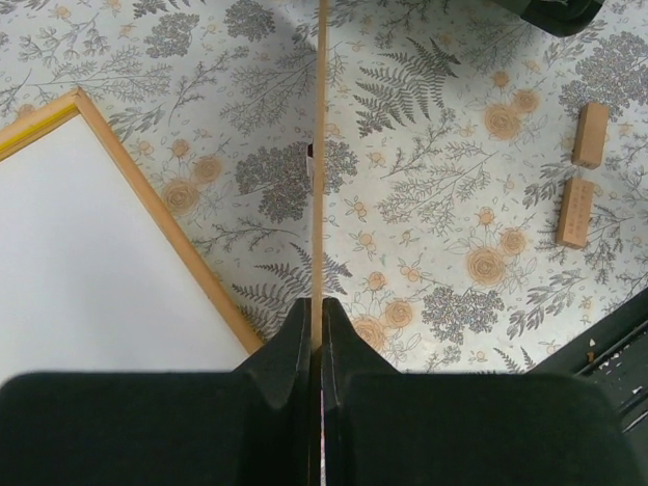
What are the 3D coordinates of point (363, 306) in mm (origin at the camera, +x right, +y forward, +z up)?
(40, 445, -64)

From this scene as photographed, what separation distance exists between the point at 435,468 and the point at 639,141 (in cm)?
61.2

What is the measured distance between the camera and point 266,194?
18.51 inches

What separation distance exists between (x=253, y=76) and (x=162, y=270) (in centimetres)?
23.9

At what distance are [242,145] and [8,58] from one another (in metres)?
0.283

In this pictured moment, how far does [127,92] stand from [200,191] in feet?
0.476

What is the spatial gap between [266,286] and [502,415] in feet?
1.380

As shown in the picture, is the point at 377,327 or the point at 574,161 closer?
the point at 377,327

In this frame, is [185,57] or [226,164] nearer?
[226,164]

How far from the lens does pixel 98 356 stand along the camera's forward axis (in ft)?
1.381

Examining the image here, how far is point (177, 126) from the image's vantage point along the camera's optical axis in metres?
0.485

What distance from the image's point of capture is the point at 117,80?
49.6 centimetres

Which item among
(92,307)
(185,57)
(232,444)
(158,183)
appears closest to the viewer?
(232,444)

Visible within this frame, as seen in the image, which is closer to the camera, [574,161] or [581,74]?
[574,161]

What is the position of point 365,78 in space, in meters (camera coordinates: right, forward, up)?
(0.047, 0.512, 0.189)

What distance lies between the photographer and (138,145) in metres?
0.478

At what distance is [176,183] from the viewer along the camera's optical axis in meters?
0.469

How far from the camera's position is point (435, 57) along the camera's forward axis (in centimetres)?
52.4

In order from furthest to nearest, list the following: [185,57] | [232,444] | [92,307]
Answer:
[185,57] > [92,307] > [232,444]

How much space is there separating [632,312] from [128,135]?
0.566 metres

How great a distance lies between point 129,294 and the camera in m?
0.437

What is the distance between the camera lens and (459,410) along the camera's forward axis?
0.032 meters

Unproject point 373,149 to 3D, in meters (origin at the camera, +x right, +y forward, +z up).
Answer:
(0.054, 0.489, 0.103)
